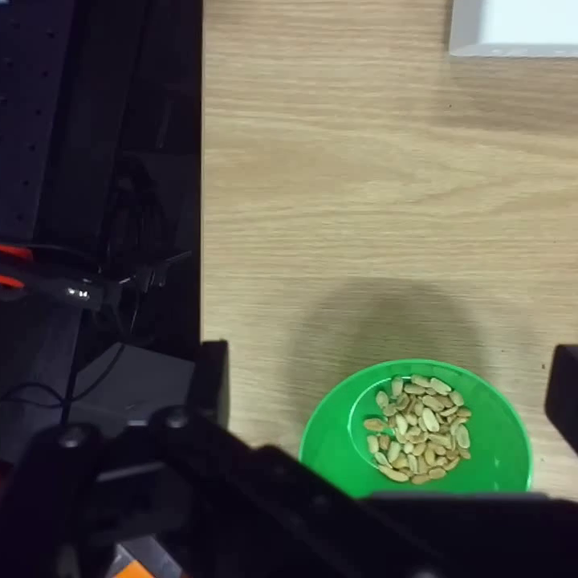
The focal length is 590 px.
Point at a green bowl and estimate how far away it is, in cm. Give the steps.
Position in the image: (335, 452)
Opposite edges: (304, 432), (521, 422)
Span in pixels = sqrt((521 - 304)^2 + (432 - 422)^2) = 217 px
Actual span: about 14.8 cm
Distance from the camera = focal length * actual span / span in pixels = 590 * 14.8 / 217 = 40.2 cm
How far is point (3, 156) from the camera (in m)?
0.408
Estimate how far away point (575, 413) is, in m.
0.146
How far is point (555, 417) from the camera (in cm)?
15.7
